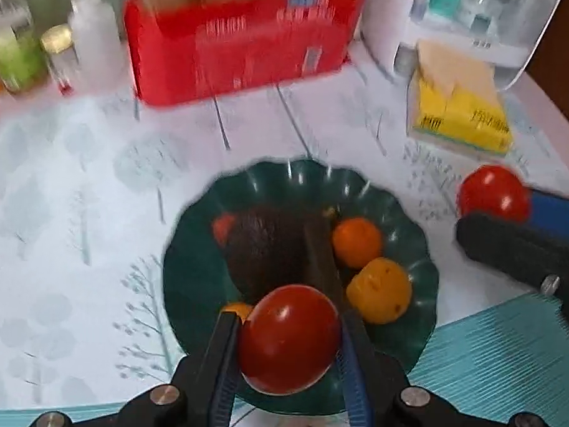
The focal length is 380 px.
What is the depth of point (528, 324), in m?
0.333
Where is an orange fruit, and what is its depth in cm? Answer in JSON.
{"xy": [358, 241], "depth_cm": 32.0}
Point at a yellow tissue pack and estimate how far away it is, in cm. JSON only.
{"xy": [460, 104], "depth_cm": 40.5}
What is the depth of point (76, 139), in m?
0.399
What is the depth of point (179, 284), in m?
0.303
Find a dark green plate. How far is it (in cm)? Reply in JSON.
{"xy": [192, 266], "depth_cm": 31.8}
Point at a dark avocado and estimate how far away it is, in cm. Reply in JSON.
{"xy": [263, 251], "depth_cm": 28.8}
